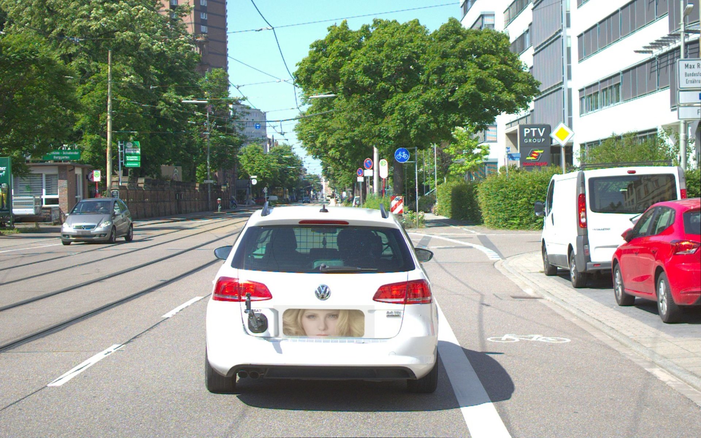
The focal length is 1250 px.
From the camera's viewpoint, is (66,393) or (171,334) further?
(171,334)

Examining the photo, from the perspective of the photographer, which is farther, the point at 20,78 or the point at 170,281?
the point at 20,78

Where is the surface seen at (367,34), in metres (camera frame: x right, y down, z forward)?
(0.86, -8.03, 55.94)

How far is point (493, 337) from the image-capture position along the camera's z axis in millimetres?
13712

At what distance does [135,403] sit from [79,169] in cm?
6315

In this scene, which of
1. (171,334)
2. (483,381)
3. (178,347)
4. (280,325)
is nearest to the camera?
(280,325)

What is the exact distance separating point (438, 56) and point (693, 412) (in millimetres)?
44566

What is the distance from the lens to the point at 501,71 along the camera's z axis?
52.9 meters

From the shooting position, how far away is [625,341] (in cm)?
1346

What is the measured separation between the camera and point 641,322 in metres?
14.7

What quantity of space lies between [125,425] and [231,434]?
2.53 ft

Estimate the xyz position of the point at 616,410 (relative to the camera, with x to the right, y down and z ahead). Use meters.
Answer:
(1.91, 1.38, 8.89)

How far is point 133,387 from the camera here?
386 inches

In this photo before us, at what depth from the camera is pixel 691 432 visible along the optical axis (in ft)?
27.3

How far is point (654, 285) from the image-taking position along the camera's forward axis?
15.7 metres

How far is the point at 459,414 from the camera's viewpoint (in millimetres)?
8820

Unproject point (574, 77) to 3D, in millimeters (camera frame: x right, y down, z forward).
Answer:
(13445, -8092, 74215)

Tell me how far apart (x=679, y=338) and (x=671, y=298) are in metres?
1.84

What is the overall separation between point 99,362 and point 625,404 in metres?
4.66

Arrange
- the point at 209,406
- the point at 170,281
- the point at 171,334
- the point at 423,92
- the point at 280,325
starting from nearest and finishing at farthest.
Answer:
the point at 280,325
the point at 209,406
the point at 171,334
the point at 170,281
the point at 423,92

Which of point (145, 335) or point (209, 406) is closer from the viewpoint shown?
point (209, 406)

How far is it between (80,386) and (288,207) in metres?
2.13

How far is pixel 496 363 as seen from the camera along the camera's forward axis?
37.3ft
